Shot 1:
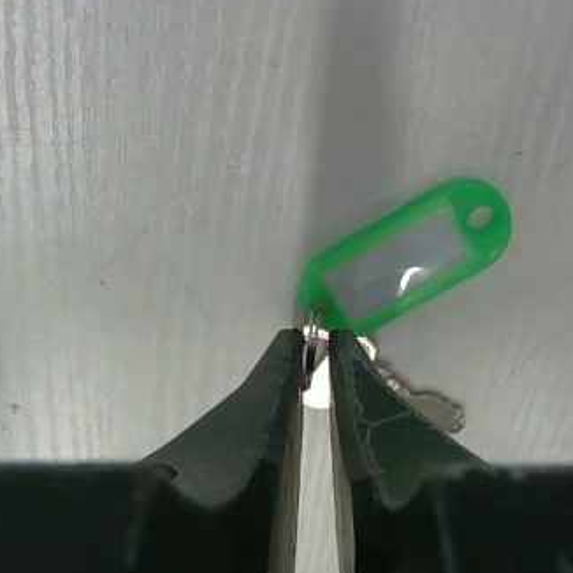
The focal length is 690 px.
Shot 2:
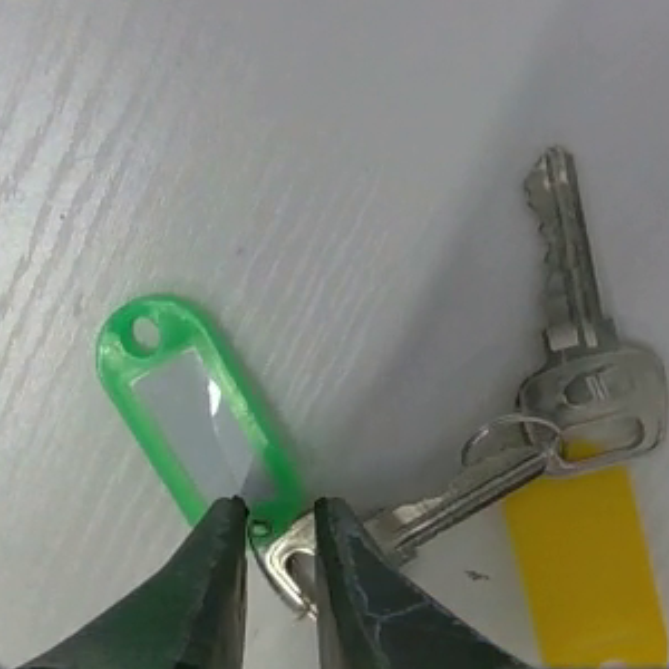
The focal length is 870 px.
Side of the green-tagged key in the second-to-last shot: right.
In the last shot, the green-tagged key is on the left.
